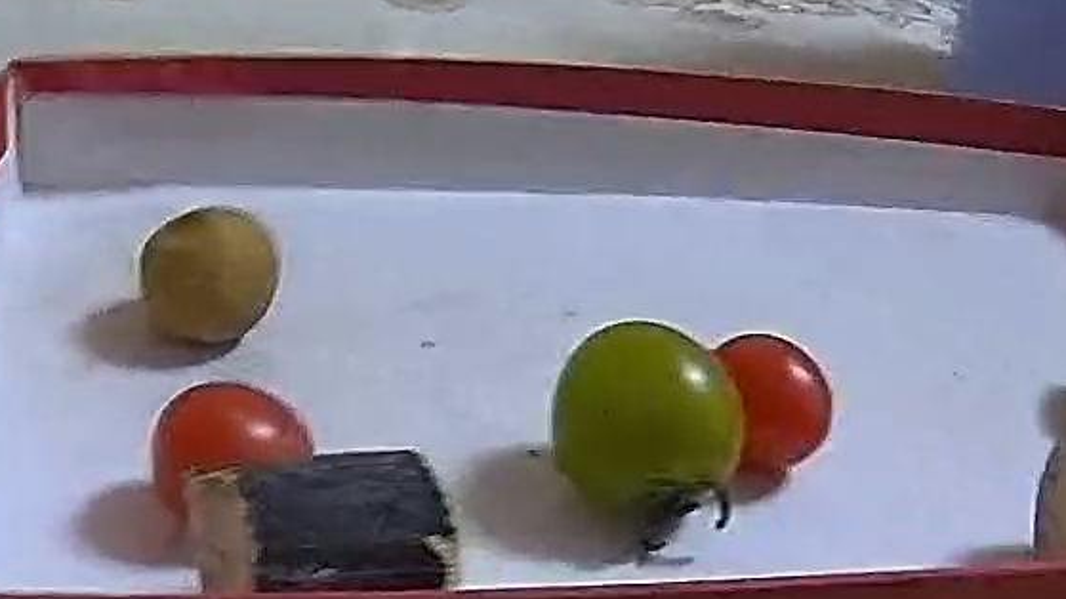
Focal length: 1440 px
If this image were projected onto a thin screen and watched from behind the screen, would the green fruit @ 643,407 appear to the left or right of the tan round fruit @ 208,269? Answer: Left.
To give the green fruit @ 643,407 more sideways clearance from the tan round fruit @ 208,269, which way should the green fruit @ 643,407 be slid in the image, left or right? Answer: Right.
